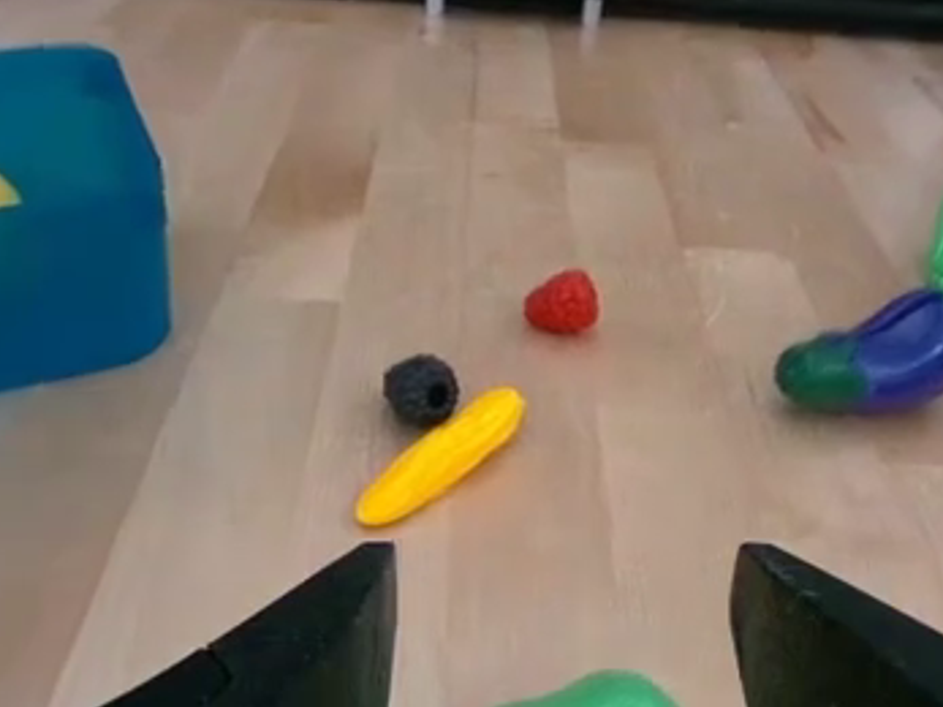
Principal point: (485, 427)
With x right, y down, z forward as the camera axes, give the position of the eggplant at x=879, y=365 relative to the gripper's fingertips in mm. (119, -39, 178)
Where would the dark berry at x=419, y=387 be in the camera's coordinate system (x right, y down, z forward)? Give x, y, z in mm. (-21, -12, 274)
